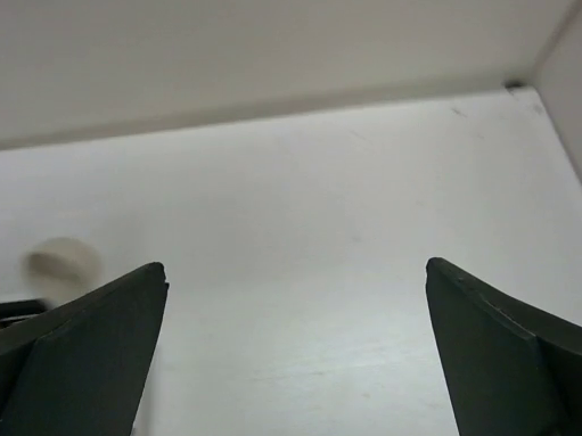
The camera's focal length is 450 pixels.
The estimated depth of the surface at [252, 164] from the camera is five hundred eleven millimetres.
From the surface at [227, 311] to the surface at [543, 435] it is three hundred eighty-six millimetres.
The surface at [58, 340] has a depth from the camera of eighty-nine millimetres.
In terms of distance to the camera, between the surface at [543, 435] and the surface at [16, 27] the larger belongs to the surface at [16, 27].
